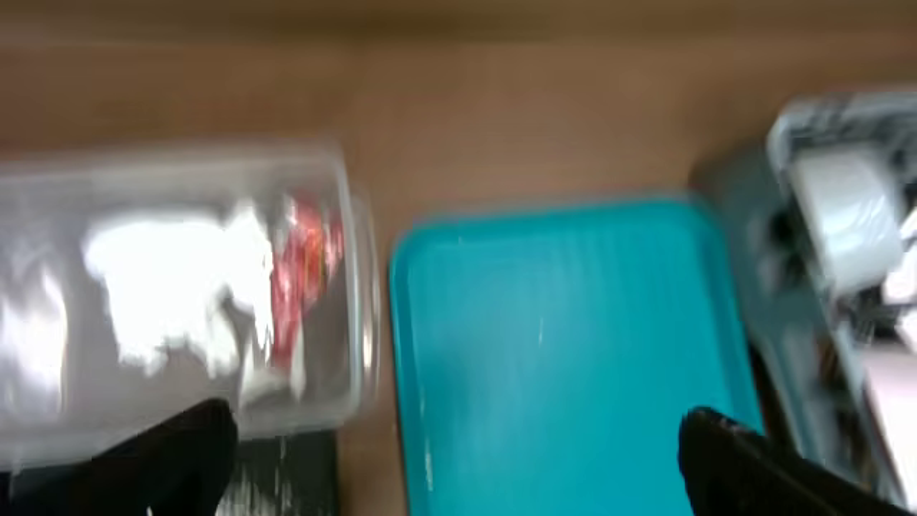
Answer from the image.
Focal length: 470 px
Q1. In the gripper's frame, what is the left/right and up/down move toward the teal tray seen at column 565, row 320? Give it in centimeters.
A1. right by 9.3 cm, down by 16.1 cm

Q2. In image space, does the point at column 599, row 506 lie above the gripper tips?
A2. no

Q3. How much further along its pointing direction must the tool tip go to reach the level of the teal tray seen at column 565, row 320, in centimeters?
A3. 28.2 cm

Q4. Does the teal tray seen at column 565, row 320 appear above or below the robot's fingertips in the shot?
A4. above

